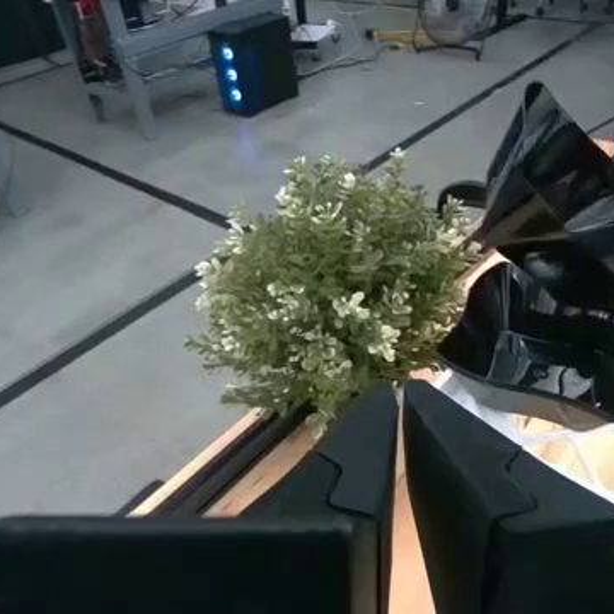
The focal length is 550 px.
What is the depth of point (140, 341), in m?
1.90
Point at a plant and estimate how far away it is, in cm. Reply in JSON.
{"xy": [338, 292], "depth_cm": 31.2}
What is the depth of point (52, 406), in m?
1.70
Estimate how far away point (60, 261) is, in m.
2.33
